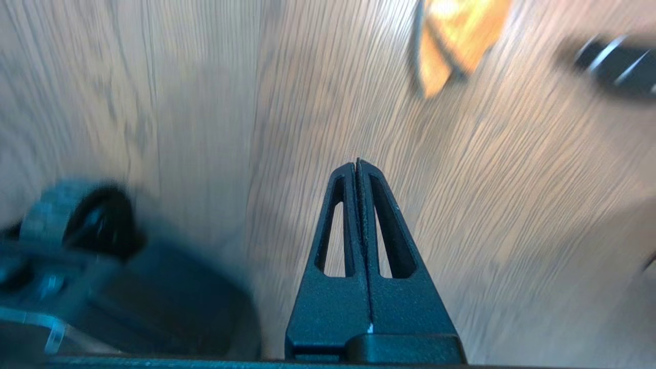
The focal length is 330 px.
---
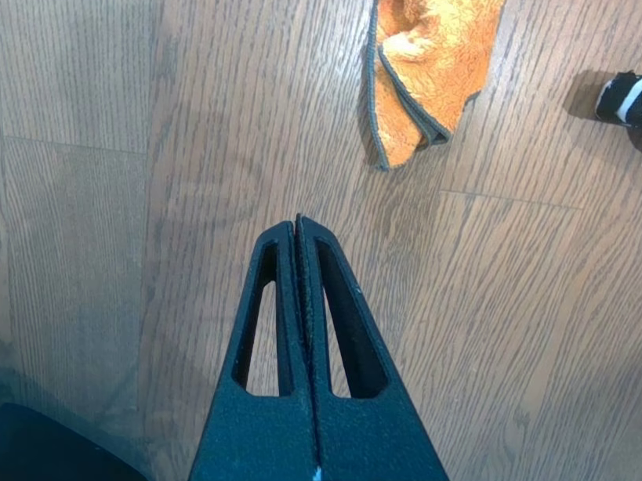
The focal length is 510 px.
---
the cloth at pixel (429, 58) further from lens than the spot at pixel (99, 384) No
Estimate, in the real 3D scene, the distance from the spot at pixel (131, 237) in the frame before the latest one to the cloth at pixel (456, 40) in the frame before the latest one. About 50.9 centimetres
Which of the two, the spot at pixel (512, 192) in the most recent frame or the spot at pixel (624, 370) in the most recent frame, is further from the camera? The spot at pixel (624, 370) in the most recent frame
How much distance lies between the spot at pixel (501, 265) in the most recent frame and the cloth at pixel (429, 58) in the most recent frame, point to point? About 21.0 centimetres
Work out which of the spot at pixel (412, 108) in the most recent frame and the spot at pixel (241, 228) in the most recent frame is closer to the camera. The spot at pixel (412, 108) in the most recent frame
